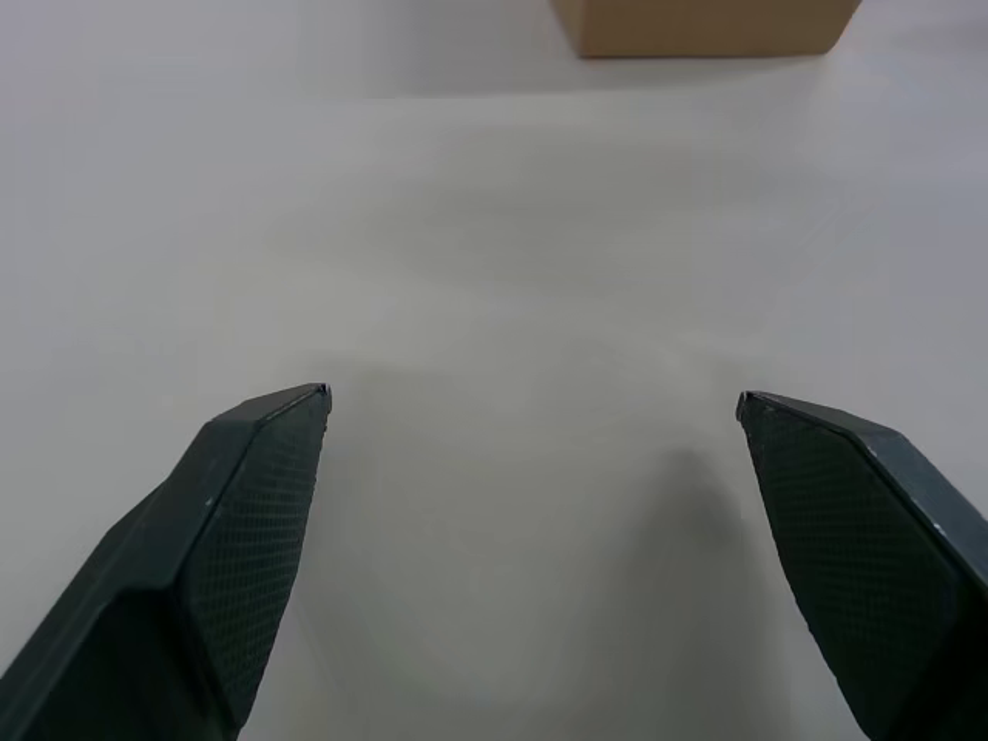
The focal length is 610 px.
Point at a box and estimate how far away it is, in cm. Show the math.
Position in the image: (602, 27)
Edge pixels: (565, 28), (843, 28)
Apparent span = 843 - 565 = 278 px
True span: about 8.8 cm
Depth = focal length * true span / apparent span = 610 * 8.8 / 278 = 19.3 cm
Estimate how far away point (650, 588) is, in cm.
9.6
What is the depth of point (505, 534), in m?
0.103
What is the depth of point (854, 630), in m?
0.069
